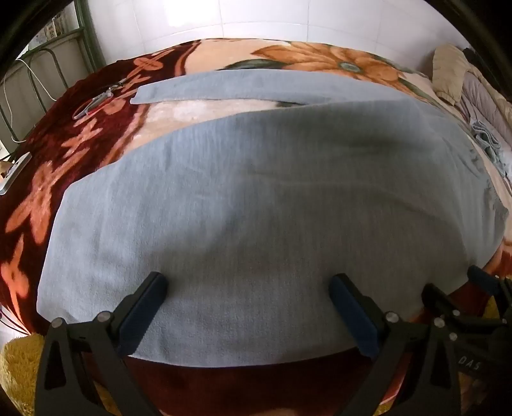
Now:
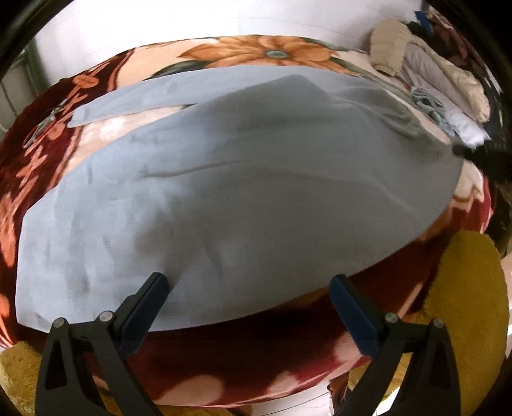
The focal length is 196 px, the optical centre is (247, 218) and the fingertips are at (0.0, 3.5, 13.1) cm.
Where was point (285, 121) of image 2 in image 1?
[382, 143]
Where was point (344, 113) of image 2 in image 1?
[435, 144]
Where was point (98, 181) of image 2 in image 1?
[179, 165]
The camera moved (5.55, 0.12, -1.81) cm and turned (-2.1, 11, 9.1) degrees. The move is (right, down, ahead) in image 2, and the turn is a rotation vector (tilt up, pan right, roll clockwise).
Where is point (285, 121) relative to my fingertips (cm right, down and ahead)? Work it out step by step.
Match in image 1: (382, 143)
Lens distortion: too large to triangulate
Estimated depth ≈ 17.0 cm
Right of the camera ≈ 3.7 cm
Down from the camera ≈ -9.3 cm
Offset = (right, down, depth) - fingertips = (3.7, -9.3, 17.0) - (0.0, 3.5, 13.1) = (3.7, -12.8, 3.9) cm
If I closed now, would that point be between the fingertips? no
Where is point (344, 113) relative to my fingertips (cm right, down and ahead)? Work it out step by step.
Match in image 1: (435, 144)
Lens distortion: too large to triangulate
Estimated depth ≈ 18.1 cm
Right of the camera ≈ 11.0 cm
Down from the camera ≈ -12.0 cm
Offset = (right, down, depth) - fingertips = (11.0, -12.0, 18.1) - (0.0, 3.5, 13.1) = (11.0, -15.5, 5.0) cm
If I closed now, would that point be between the fingertips? no
